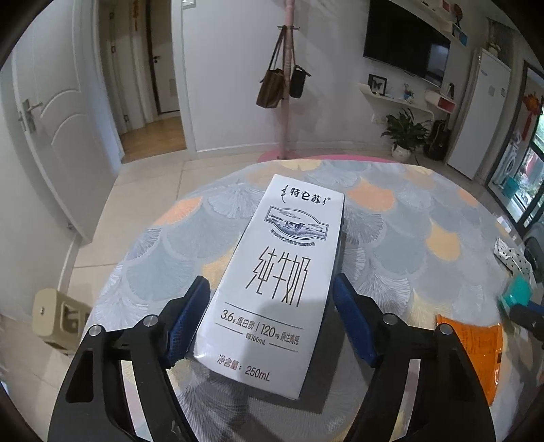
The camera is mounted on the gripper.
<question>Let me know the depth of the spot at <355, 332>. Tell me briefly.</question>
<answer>I'd say 3.0 inches.</answer>
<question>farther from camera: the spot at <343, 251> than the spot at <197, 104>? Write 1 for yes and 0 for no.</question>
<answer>0</answer>
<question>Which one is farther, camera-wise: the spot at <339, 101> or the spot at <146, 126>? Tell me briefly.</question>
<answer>The spot at <146, 126> lies farther out.</answer>
